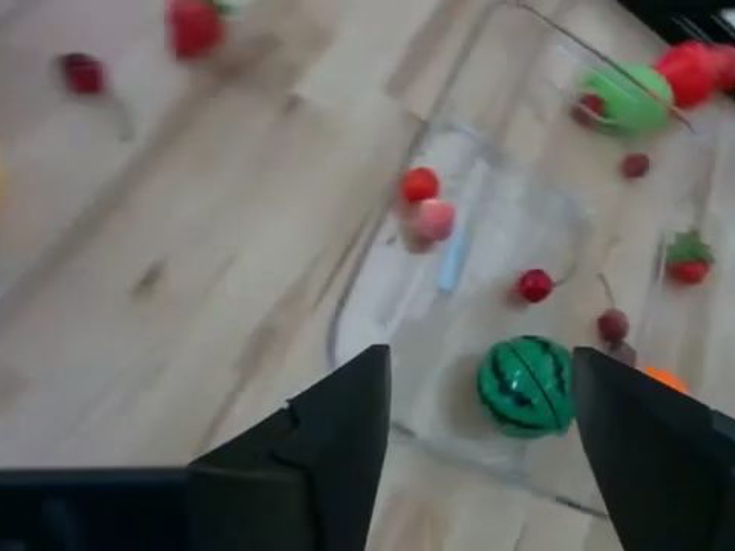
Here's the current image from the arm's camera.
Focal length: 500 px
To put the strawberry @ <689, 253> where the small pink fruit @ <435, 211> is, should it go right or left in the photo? left
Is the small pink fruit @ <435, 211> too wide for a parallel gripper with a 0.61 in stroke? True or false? true
